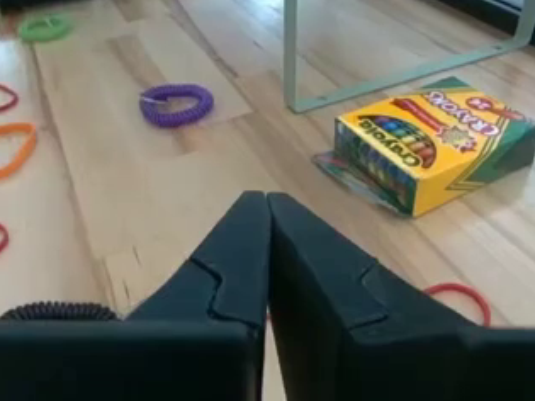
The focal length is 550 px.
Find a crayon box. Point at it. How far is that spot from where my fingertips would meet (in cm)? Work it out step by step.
Where the fingertips would meet: pixel (274, 214), depth ≈ 10.9 cm
Crayon box: pixel (435, 141), depth ≈ 31.3 cm
Ahead = object depth − fingertip depth = 31.3 − 10.9 = 20.4 cm
Right of the fingertips ≈ 11.1 cm
Down from the fingertips ≈ -0.6 cm
Distance = √(ahead² + right² + down²) = √(20.4² + 11.1² + (-0.6)²) = 23.2 cm
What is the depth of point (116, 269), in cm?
28.3
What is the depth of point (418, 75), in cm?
42.7
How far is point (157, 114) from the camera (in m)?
0.39
